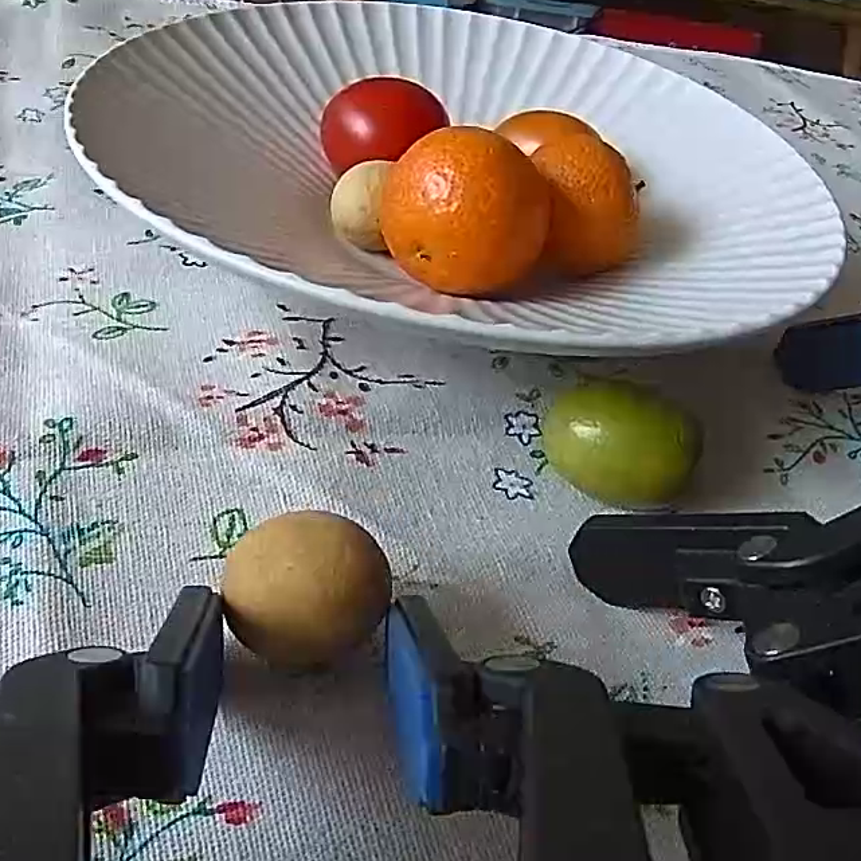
Wider than 0.9in? I mean the green oval fruit at (622, 442).
Yes.
Is the brown round fruit at (306, 590) farther from the camera than the white ribbed plate at (199, 100), or is it the other way around?
The white ribbed plate.
i need the depth for the green oval fruit at (622, 442)
Approximately 7.6in.
